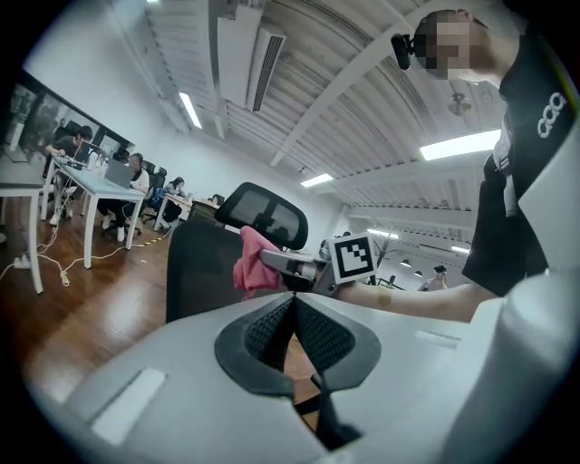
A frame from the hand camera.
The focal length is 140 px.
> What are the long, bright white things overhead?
Ceiling lights
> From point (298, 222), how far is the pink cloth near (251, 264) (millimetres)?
About 296 millimetres
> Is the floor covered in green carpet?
No, the floor is brown and looks like wood.
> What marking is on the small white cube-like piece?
A black and white square tag pattern
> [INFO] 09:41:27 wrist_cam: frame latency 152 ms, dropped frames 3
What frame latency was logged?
The logged frame latency was 152 ms.
